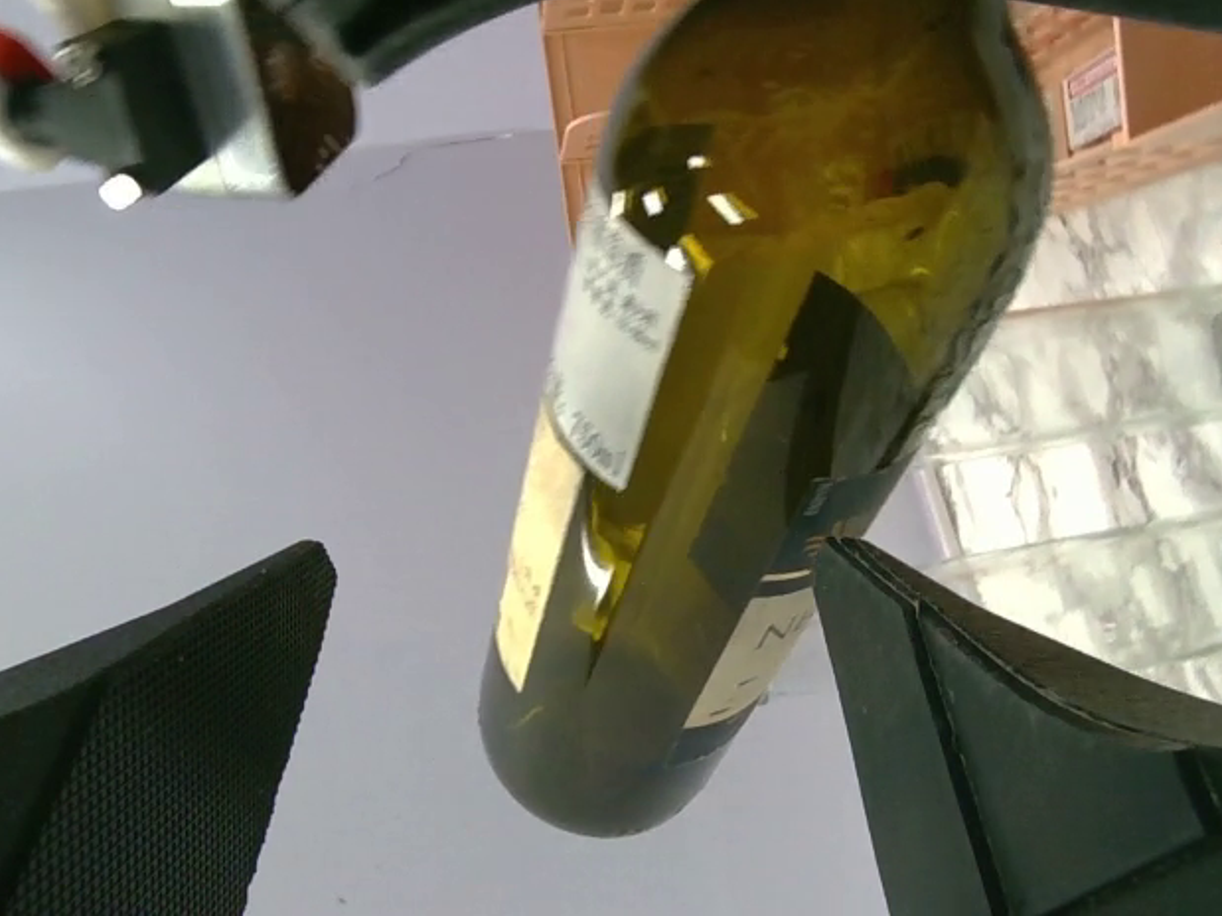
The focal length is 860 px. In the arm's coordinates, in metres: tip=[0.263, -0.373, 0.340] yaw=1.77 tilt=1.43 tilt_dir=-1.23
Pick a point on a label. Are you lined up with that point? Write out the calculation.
Label: pixel (628, 289)
Where the gripper would land if lowered straight down: (735, 538)
Error right in the picture ≈ -0.027 m
Error up in the picture ≈ 0.037 m
Picture right, in the arm's axes = (cos(yaw), sin(yaw)) = (cos(1.77), sin(1.77)) = (-0.198, 0.980)
Picture up, in the arm's axes = (-sin(yaw), cos(yaw)) = (-0.980, -0.198)
Move = error right × picture right + error up × picture up = -0.027 × (-0.198, 0.980) + 0.037 × (-0.980, -0.198) = (-0.031, -0.034) m
Goal = tip + move = (0.263, -0.373) + (-0.031, -0.034) = (0.232, -0.407) m
Length of the move = √((-0.031)² + (-0.034)²) = 0.046 m
Lined up (within 0.02 m)? 0.046 ≥ 0.02, so no
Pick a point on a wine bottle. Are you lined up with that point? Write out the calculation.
Wine bottle: pixel (814, 214)
Where the gripper would land if lowered straight down: (735, 538)
Error right in the picture ≈ -0.023 m (measured in the arm's xy plane; from this camera angle, the point appears right of the landing spot)
Error up in the picture ≈ 0.054 m
Picture right, in the arm's axes = (cos(yaw), sin(yaw)) = (cos(1.77), sin(1.77)) = (-0.198, 0.980)
Picture up, in the arm's axes = (-sin(yaw), cos(yaw)) = (-0.980, -0.198)
Move = error right × picture right + error up × picture up = -0.023 × (-0.198, 0.980) + 0.054 × (-0.980, -0.198) = (-0.048, -0.033) m
Goal = tip + move = (0.263, -0.373) + (-0.048, -0.033) = (0.215, -0.406) m
Length of the move = √((-0.048)² + (-0.033)²) = 0.058 m
Lined up (within 0.02 m)? 0.058 ≥ 0.02, so no
